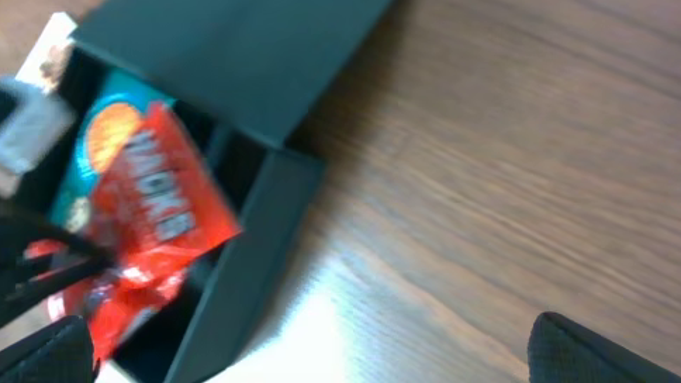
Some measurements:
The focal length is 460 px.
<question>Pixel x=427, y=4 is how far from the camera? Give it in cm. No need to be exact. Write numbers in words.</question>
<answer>Thirty-two centimetres.</answer>
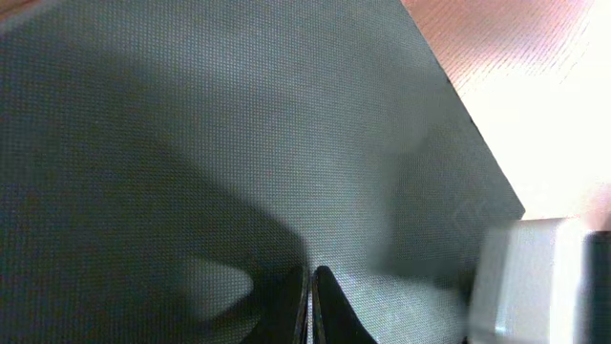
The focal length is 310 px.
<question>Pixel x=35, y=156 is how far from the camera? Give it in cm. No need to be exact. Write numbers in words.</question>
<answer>Eight centimetres.</answer>
